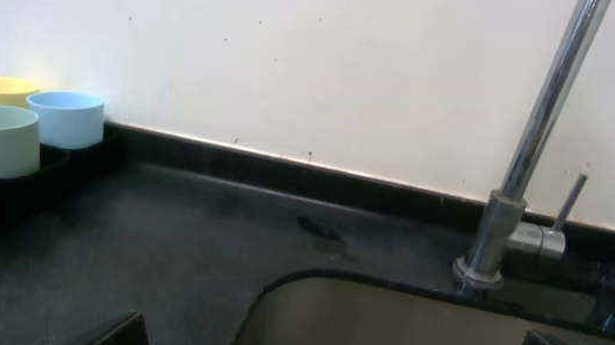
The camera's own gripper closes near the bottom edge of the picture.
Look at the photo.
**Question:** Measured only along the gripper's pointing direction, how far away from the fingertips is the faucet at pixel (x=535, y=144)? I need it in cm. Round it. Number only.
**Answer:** 27

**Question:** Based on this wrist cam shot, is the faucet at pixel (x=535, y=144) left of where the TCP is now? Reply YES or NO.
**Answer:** NO

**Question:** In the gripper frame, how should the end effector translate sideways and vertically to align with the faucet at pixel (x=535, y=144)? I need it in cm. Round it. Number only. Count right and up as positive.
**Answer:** [18, -4]

